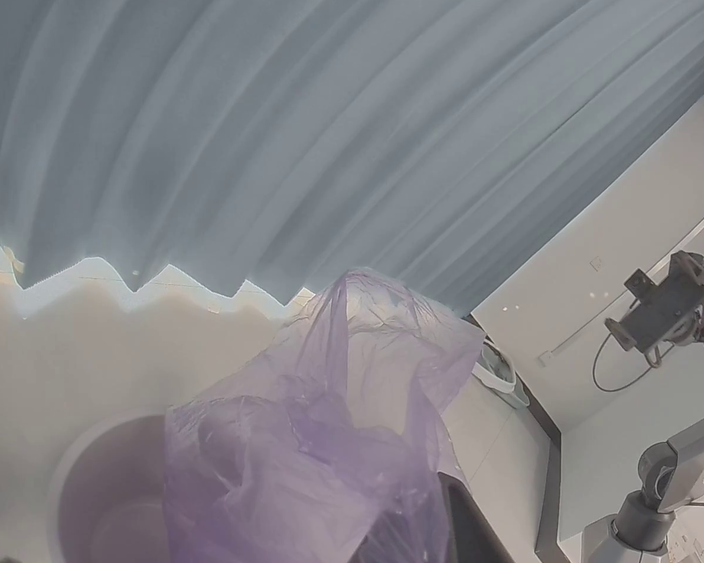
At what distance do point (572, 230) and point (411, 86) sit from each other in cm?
154.4

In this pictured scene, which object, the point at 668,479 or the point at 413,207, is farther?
the point at 413,207

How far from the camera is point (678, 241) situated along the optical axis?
1.164 metres

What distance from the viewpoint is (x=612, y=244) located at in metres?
1.412

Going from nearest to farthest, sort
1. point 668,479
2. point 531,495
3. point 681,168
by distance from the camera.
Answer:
point 668,479 → point 531,495 → point 681,168

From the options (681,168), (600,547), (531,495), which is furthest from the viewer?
(681,168)

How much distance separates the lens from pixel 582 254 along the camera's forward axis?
1516mm

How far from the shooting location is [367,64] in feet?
1.622

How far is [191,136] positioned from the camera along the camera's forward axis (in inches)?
16.95

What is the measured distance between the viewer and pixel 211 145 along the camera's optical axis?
46.3 cm

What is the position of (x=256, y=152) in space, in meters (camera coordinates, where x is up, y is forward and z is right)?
(0.240, 0.562, -0.184)

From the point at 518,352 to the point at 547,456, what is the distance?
2.207ft

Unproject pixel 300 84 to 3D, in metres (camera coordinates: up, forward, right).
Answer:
(0.345, 0.506, -0.103)

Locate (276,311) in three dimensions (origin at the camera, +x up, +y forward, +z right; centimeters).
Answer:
(-8.0, 85.8, -21.0)

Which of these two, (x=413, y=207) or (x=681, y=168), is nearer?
(x=413, y=207)

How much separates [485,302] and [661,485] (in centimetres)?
171.5

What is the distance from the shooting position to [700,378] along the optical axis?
0.762 metres

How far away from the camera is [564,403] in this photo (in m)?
1.488

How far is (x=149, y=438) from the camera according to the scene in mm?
421

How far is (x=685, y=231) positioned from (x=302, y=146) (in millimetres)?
2113

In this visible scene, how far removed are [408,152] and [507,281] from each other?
142.7 cm

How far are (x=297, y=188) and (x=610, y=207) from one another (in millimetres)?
1853

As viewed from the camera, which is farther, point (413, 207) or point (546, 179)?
point (546, 179)
